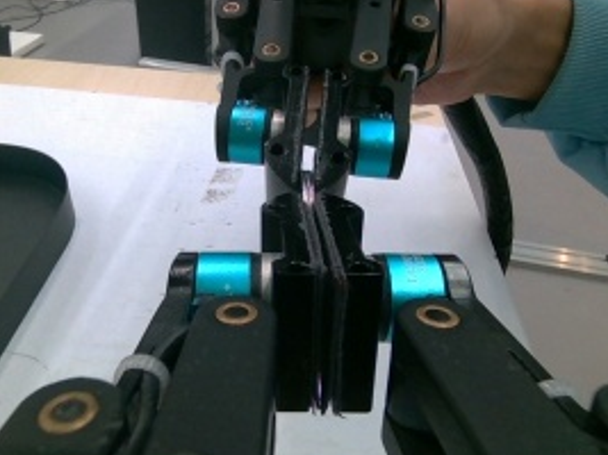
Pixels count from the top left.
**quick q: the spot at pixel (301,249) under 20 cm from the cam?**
Yes

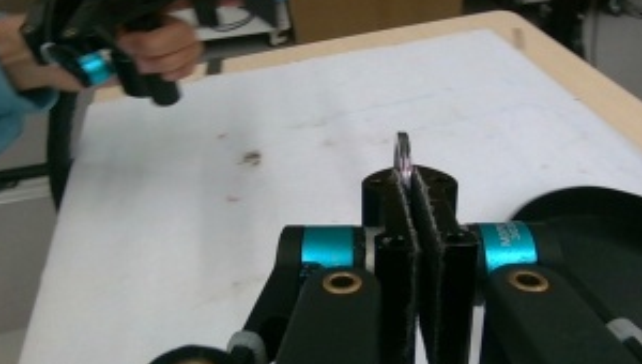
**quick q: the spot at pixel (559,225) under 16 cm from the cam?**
No

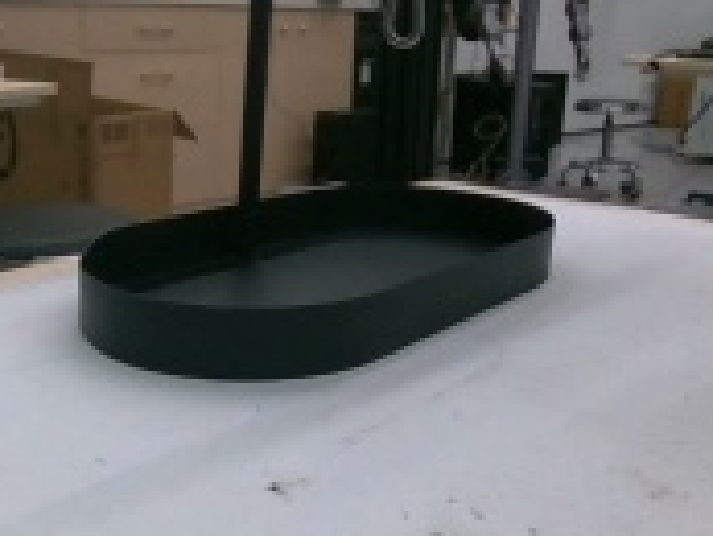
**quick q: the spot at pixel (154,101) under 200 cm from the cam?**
No

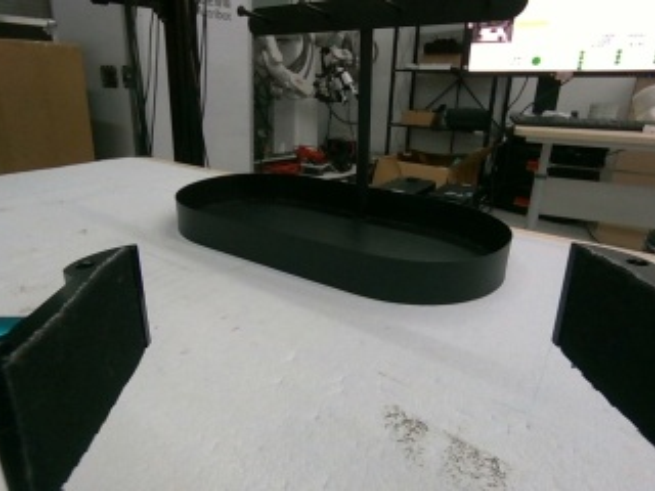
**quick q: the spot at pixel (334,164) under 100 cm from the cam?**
No

